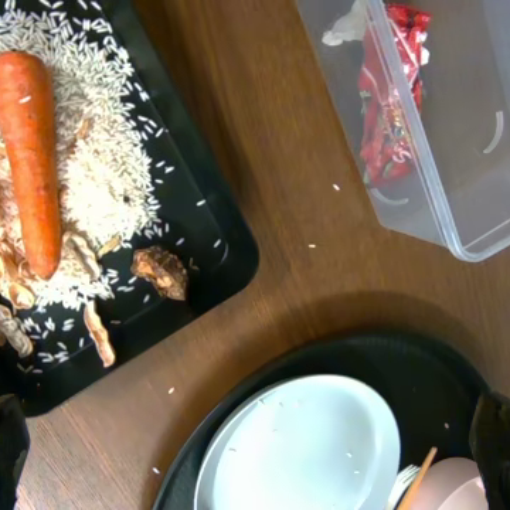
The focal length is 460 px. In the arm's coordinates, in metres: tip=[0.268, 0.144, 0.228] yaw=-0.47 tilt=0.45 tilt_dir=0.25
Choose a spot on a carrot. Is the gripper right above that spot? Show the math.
Carrot: pixel (20, 77)
Going straight down, the gripper lands at: (132, 250)
Offset right in the picture ≈ -0.060 m
Offset up in the picture ≈ 0.103 m
Picture right, in the arm's axes = (cos(yaw), sin(yaw)) = (cos(-0.47), sin(-0.47)) = (0.892, -0.453)
Picture up, in the arm's axes = (-sin(yaw), cos(yaw)) = (0.453, 0.892)
Move = offset right × picture right + offset up × picture up = -0.060 × (0.892, -0.453) + 0.103 × (0.453, 0.892) = (-0.007, 0.119) m
Goal = tip + move = (0.268, 0.144) + (-0.007, 0.119) = (0.261, 0.263) m
Length of the move = √((-0.007)² + 0.119²) = 0.119 m
Lined up (within 0.02 m)? 0.119 ≥ 0.02, so no
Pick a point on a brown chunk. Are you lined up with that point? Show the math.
Brown chunk: pixel (159, 268)
Going straight down, the gripper lands at: (132, 250)
Offset right in the picture ≈ 0.015 m
Offset up in the picture ≈ -0.010 m
Picture right, in the arm's axes = (cos(yaw), sin(yaw)) = (cos(-0.47), sin(-0.47)) = (0.892, -0.453)
Picture up, in the arm's axes = (-sin(yaw), cos(yaw)) = (0.453, 0.892)
Move = offset right × picture right + offset up × picture up = 0.015 × (0.892, -0.453) + (-0.010) × (0.453, 0.892) = (0.009, -0.016) m
Goal = tip + move = (0.268, 0.144) + (0.009, -0.016) = (0.277, 0.128) m
Length of the move = √(0.009² + (-0.016)²) = 0.018 m
Lined up (within 0.02 m)? 0.018 < 0.02, so yes
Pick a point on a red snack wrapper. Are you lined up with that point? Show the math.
Red snack wrapper: pixel (386, 153)
Going straight down, the gripper lands at: (132, 250)
Offset right in the picture ≈ 0.162 m
Offset up in the picture ≈ 0.068 m
Picture right, in the arm's axes = (cos(yaw), sin(yaw)) = (cos(-0.47), sin(-0.47)) = (0.892, -0.453)
Picture up, in the arm's axes = (-sin(yaw), cos(yaw)) = (0.453, 0.892)
Move = offset right × picture right + offset up × picture up = 0.162 × (0.892, -0.453) + 0.068 × (0.453, 0.892) = (0.175, -0.013) m
Goal = tip + move = (0.268, 0.144) + (0.175, -0.013) = (0.443, 0.131) m
Length of the move = √(0.175² + (-0.013)²) = 0.175 m
Lined up (within 0.02 m)? 0.175 ≥ 0.02, so no
